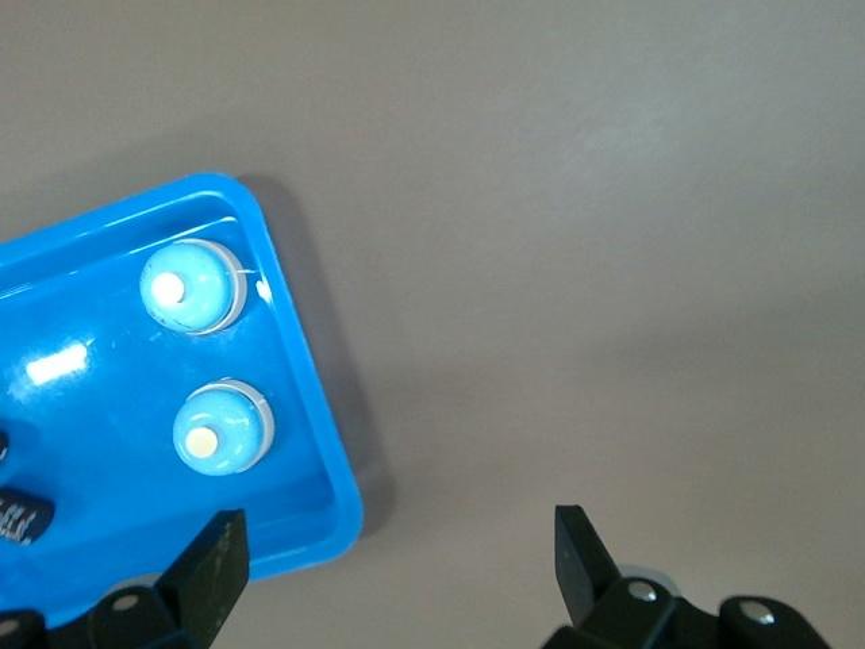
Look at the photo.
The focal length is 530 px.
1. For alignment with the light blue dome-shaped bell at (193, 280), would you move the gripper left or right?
left
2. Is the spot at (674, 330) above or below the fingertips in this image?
above
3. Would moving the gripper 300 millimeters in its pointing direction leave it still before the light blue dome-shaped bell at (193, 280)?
no
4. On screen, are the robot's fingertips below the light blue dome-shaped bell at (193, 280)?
yes
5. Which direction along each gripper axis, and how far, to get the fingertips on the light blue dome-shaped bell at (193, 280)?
137 millimeters to the left, 69 millimeters up, 169 millimeters forward
